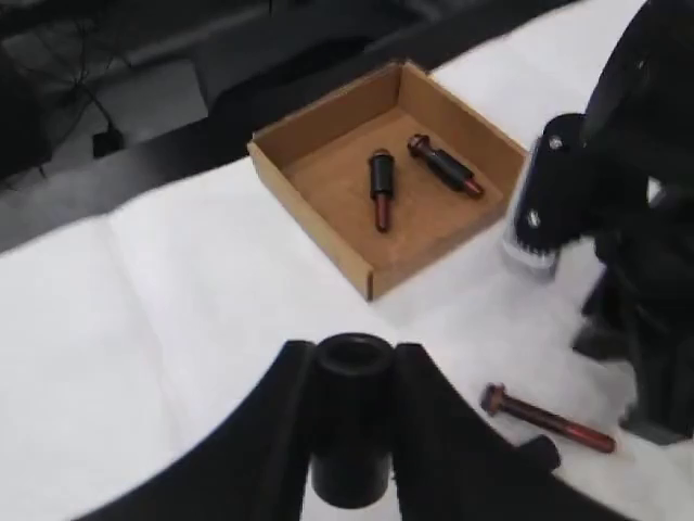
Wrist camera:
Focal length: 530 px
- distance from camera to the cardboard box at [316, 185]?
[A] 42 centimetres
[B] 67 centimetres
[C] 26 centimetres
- [A] 42 centimetres
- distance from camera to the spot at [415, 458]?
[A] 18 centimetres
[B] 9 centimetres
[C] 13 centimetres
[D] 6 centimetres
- [B] 9 centimetres
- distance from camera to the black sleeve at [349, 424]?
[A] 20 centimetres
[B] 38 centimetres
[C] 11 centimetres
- [C] 11 centimetres
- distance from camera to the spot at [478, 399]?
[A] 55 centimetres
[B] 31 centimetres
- [B] 31 centimetres
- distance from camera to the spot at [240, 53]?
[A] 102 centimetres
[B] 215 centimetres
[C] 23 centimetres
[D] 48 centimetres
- [A] 102 centimetres
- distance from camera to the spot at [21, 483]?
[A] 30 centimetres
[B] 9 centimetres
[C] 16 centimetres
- [A] 30 centimetres
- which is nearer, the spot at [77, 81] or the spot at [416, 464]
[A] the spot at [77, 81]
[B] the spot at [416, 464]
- [B] the spot at [416, 464]
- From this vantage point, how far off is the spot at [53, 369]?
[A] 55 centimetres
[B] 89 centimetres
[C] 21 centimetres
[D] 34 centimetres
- [D] 34 centimetres
